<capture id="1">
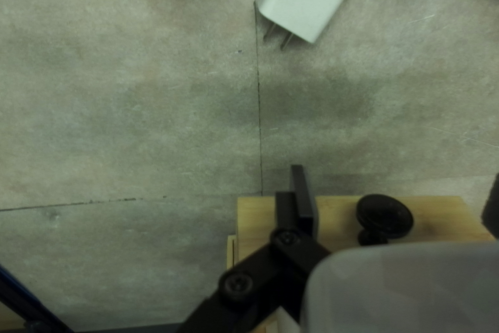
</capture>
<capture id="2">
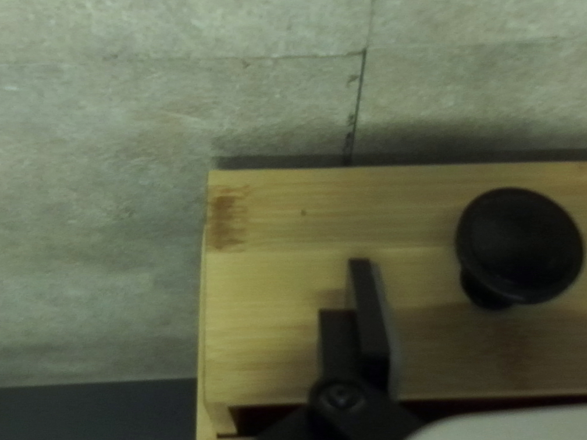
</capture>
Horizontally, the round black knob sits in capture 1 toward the right.
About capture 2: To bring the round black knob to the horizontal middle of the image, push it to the left.
